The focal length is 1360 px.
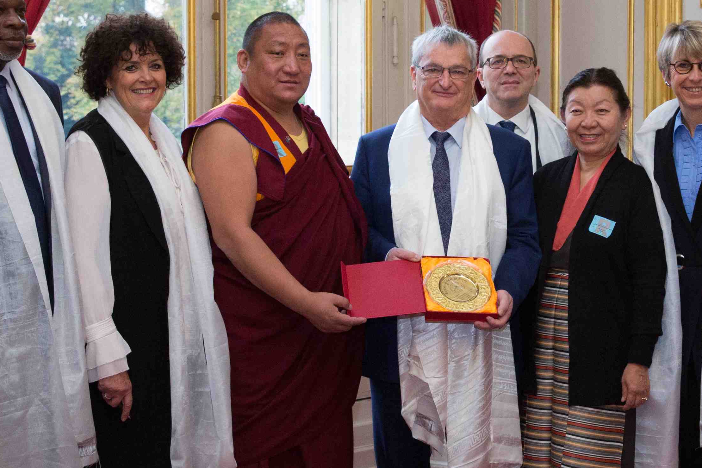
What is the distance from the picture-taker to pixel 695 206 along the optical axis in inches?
141

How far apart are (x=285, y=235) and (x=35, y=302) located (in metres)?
0.59

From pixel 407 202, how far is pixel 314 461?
690mm

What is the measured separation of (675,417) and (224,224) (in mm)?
1281

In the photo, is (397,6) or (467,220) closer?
(467,220)

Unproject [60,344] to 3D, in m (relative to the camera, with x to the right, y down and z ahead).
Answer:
(-0.64, 0.25, 3.16)

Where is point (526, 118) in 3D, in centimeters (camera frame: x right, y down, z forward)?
(52, -34, 399)

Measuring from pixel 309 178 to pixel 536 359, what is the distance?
776mm

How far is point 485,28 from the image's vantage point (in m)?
4.97

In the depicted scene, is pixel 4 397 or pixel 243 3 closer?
pixel 4 397

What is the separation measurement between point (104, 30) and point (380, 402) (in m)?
1.17

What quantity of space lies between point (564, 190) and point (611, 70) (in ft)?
1.44

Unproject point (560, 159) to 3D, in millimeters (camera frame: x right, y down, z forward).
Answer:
(589, -211, 3773)

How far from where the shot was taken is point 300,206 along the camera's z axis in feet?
11.0

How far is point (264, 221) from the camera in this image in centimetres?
333

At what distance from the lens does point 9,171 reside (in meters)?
3.13

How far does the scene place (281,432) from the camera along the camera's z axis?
3406 millimetres

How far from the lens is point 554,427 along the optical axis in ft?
11.7

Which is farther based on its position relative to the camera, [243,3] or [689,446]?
[243,3]

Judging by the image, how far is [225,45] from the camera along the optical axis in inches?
182

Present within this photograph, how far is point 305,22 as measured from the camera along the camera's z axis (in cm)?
487
